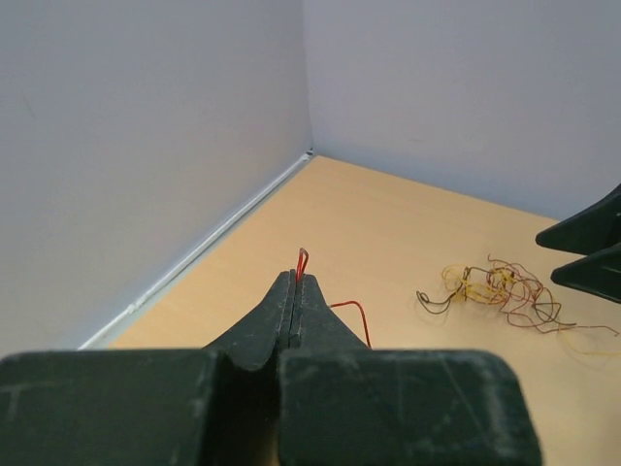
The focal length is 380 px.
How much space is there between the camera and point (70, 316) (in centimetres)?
54.5

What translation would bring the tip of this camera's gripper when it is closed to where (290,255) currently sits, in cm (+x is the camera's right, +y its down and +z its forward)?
(-3.5, 1.5, 53.0)

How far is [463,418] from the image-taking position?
31mm

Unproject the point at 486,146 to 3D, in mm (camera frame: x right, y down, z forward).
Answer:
(330, -176, 718)

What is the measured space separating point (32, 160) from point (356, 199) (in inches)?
21.36

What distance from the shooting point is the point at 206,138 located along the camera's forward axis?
0.649m

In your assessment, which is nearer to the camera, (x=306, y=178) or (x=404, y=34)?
(x=404, y=34)

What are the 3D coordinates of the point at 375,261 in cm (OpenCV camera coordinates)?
(10.8, 4.0, 65.5)

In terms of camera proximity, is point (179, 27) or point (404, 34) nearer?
point (179, 27)

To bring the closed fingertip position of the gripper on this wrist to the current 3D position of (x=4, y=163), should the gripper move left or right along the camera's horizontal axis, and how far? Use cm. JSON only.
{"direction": "left", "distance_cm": 33.5}

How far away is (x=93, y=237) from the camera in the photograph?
1.756 feet

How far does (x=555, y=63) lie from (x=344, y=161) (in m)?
0.464

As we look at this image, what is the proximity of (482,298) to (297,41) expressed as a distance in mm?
600

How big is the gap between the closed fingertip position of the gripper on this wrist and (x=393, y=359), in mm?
116

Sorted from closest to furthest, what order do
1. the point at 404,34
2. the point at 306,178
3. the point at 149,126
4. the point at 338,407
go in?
the point at 338,407, the point at 149,126, the point at 404,34, the point at 306,178

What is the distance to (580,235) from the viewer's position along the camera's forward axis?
0.383 m

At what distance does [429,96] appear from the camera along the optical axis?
0.719m

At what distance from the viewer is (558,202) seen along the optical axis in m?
0.710

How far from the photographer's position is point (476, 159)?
2.445 feet

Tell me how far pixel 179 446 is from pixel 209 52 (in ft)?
2.166

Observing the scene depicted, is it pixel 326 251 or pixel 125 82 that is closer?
pixel 125 82

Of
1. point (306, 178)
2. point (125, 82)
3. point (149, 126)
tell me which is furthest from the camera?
point (306, 178)

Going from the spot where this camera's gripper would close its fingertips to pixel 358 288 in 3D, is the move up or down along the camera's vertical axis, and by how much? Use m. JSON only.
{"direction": "down", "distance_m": 0.065}

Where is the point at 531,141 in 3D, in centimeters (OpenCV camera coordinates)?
(38.9, -17.3, 67.1)

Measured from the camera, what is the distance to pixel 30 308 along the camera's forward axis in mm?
492

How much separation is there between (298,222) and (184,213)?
0.695ft

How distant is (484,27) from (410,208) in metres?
0.326
